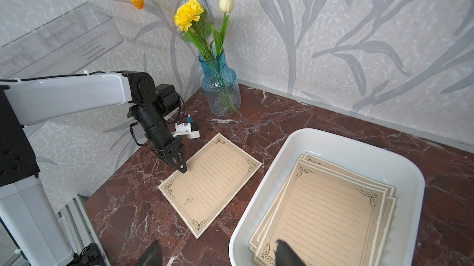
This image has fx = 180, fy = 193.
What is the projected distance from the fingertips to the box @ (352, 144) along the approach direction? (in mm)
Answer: 296 mm
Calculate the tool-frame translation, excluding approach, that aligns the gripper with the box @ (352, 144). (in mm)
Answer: right by 300 mm; down by 83 mm
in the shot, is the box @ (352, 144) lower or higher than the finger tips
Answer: higher
